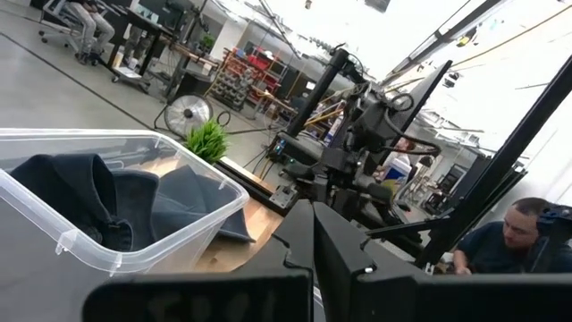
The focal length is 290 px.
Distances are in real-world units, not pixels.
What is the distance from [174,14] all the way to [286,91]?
1899 mm

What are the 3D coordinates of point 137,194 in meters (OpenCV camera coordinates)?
(-0.185, 0.037, 0.351)

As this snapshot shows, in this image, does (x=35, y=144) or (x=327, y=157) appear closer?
(x=35, y=144)

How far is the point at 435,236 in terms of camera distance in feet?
2.41

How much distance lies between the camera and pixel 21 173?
0.26 metres

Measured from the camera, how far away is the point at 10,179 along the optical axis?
0.714ft

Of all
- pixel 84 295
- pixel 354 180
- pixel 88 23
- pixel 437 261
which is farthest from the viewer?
pixel 88 23

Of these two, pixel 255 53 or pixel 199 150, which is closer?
pixel 199 150

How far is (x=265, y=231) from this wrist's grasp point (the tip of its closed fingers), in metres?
0.50

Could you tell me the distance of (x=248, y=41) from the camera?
459.8 cm

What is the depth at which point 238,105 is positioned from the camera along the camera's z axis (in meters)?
4.58

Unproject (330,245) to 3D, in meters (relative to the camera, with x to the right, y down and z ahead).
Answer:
(0.011, 0.022, 0.077)

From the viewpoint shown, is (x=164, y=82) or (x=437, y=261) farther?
(x=164, y=82)

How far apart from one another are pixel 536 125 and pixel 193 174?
684 millimetres

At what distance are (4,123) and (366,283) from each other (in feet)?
9.02

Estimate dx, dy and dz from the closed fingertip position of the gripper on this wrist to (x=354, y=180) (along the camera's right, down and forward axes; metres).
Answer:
(0.107, 0.010, 0.408)

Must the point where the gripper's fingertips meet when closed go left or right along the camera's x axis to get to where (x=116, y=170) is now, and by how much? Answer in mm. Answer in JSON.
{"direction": "left", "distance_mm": 214}

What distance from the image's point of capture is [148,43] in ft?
13.82

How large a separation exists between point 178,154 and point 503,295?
0.47 meters

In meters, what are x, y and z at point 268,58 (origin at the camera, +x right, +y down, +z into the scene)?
(-0.318, -1.672, 4.584)

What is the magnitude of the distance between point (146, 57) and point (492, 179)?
15.307 feet

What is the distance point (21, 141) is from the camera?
26.7 cm

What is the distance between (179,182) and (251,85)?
4341 mm

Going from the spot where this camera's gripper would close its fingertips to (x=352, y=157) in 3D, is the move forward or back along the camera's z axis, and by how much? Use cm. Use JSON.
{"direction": "forward", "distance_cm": 40.2}

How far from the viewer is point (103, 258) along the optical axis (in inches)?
8.03

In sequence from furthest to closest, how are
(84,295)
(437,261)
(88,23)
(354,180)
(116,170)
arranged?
(88,23) > (437,261) > (354,180) > (116,170) > (84,295)

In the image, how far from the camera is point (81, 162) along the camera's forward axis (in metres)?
0.28
